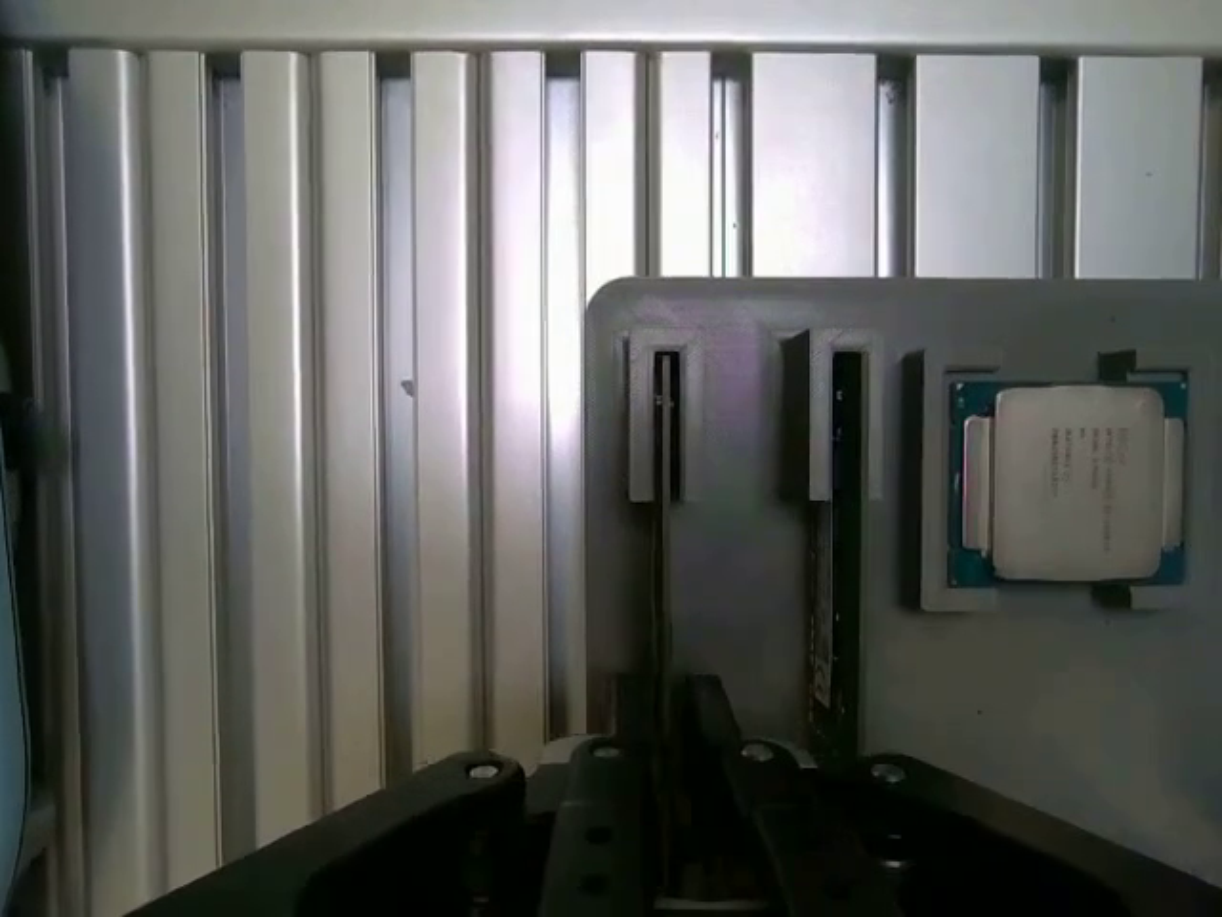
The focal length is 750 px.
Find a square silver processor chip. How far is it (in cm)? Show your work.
Pixel: (1068, 480)
Edge pixels: (1077, 386), (1077, 579)
Size in the image = 579 - 386 = 193 px
Actual size: about 4.2 cm
Distance from the camera = focal length * actual size / size in the image = 750 * 4.2 / 193 = 16.3 cm
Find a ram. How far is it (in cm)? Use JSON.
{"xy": [663, 501], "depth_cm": 15.3}
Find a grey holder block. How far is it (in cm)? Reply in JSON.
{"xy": [745, 633], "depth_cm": 17.4}
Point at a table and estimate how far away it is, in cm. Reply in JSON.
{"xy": [287, 383], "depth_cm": 17.9}
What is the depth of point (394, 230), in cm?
18.1
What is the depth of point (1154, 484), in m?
0.162
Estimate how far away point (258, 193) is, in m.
0.178
